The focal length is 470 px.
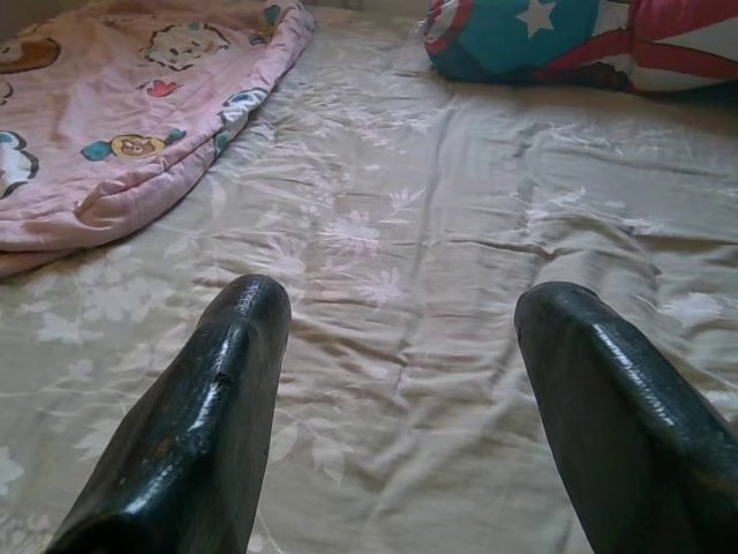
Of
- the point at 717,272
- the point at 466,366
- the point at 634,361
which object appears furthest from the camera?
the point at 717,272

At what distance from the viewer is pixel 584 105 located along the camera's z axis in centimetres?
87.4

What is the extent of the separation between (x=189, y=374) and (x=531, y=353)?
0.224 ft

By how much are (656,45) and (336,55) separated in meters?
0.631

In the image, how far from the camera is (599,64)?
88.6 centimetres

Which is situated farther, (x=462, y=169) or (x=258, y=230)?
(x=462, y=169)

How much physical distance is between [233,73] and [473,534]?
2.810 ft

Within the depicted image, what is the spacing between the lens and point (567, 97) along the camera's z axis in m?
0.896

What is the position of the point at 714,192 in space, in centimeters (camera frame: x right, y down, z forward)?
(51.7, -12.8, 68.3)

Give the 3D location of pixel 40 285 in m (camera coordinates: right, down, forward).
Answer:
(-0.363, 0.009, 0.507)

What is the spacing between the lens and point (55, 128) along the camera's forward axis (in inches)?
28.44

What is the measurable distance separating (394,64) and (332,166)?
0.432m

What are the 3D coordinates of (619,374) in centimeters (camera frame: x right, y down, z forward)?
(3.6, 1.4, 6.6)

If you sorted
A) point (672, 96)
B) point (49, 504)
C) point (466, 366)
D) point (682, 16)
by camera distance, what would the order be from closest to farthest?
point (49, 504), point (466, 366), point (682, 16), point (672, 96)

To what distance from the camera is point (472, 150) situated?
0.755 meters

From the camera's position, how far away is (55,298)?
497 mm

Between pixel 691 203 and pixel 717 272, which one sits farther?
pixel 691 203

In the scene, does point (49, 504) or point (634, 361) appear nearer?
point (634, 361)

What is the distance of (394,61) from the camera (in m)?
1.014

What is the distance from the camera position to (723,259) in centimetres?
58.5

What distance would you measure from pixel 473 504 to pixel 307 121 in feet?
2.185

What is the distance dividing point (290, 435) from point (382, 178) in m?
0.422

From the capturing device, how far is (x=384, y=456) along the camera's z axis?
38.7 cm
